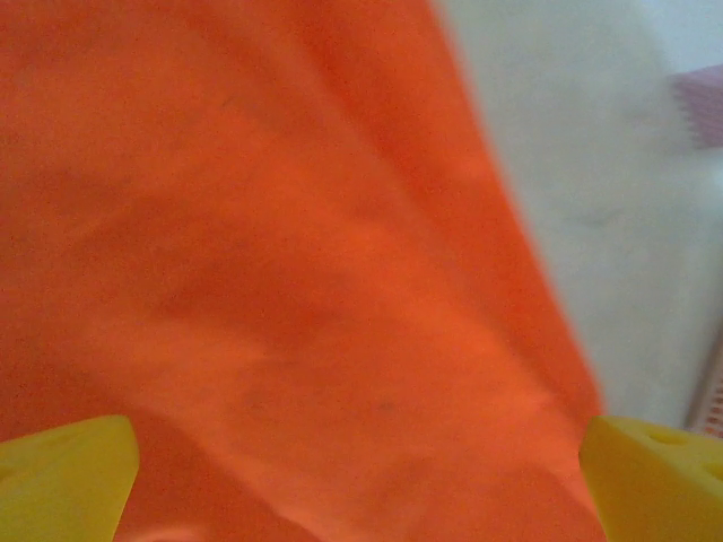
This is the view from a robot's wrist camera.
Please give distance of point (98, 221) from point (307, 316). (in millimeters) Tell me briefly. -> Somewhere around 80 mm.
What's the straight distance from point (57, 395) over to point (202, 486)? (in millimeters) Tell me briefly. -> Around 60 mm.
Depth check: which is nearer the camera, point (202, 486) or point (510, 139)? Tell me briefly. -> Point (202, 486), it seems.
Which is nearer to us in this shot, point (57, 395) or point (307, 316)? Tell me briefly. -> Going with point (57, 395).
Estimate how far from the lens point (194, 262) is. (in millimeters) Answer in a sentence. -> I'd say 155 mm.
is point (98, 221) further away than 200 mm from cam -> no
